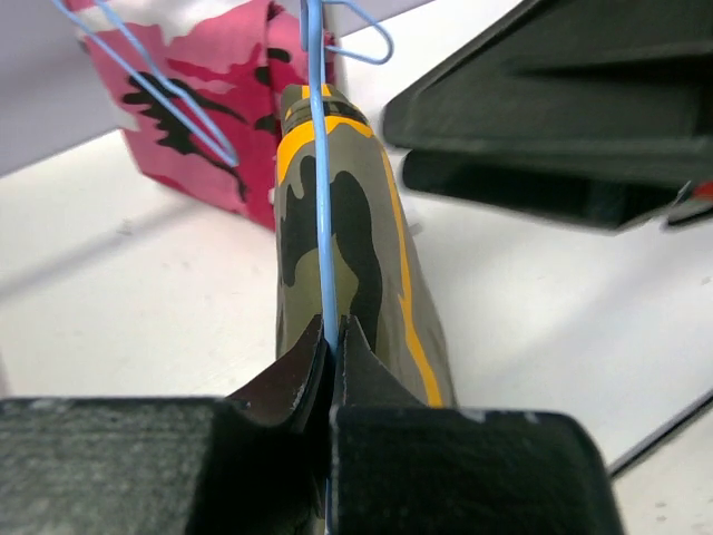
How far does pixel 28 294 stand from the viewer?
52.7 centimetres

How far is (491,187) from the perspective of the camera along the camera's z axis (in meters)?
0.161

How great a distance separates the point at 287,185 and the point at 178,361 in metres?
0.318

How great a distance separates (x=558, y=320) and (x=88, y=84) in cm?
66.7

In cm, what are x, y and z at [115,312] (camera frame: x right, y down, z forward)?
(-28.5, 5.0, 51.6)

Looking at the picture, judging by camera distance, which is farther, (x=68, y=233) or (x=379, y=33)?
(x=379, y=33)

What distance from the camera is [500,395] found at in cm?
46.6

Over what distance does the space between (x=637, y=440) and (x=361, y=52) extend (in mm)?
651

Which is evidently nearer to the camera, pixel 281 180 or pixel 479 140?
pixel 479 140

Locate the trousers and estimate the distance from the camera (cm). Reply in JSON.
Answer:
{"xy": [351, 251], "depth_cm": 23.0}

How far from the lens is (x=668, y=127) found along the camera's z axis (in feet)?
0.319

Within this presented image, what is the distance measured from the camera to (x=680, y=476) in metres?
0.426

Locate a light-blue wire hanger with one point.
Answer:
(322, 167)

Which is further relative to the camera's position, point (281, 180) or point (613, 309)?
point (613, 309)

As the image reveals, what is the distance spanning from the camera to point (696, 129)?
95 mm

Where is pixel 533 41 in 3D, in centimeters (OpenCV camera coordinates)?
(4.6, -5.8, 11.0)

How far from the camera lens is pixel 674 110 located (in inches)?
3.85

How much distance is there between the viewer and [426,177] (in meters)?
0.164

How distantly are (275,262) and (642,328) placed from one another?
43.6 centimetres
